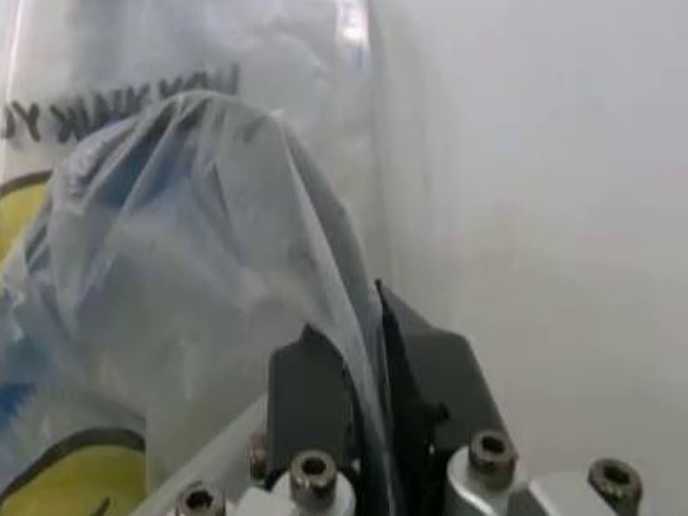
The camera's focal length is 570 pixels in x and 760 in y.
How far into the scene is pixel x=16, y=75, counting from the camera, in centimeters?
33 centimeters
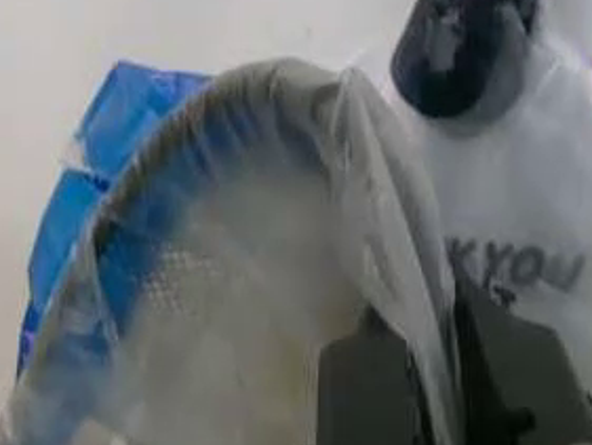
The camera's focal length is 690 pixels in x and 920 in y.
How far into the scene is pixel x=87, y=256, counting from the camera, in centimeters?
23 centimeters
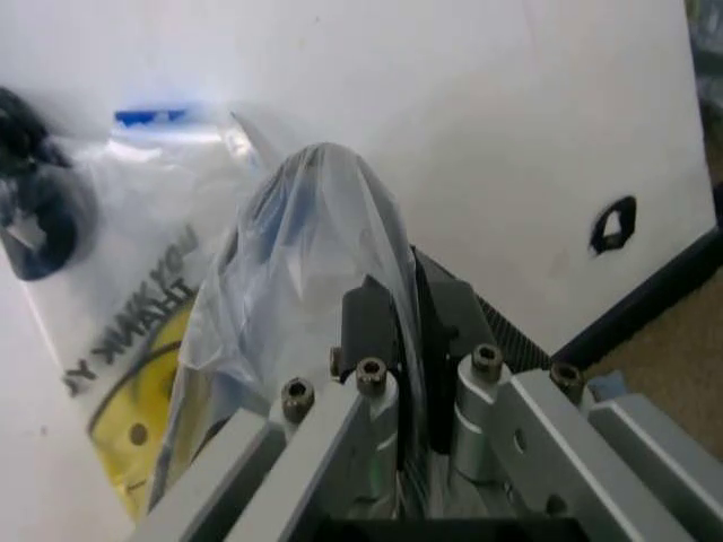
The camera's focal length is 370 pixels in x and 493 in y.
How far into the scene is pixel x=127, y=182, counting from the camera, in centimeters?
31 centimeters
